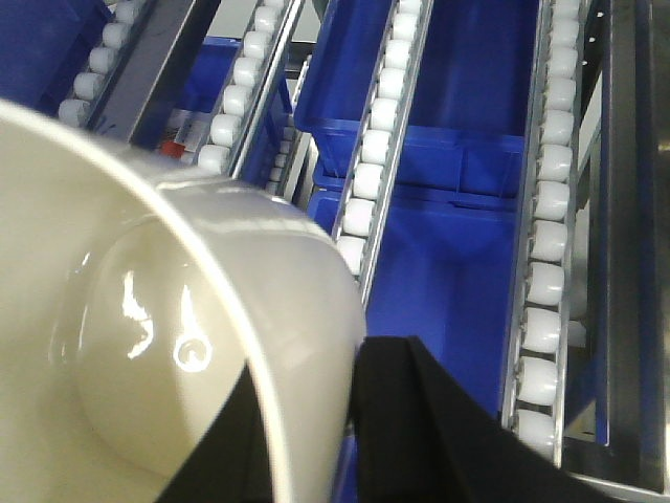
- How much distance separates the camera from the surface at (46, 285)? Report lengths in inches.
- 6 inches
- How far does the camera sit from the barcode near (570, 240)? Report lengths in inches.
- no barcode in this image
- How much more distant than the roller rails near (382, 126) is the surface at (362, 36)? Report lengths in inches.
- 15 inches
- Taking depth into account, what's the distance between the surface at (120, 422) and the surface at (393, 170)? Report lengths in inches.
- 13 inches
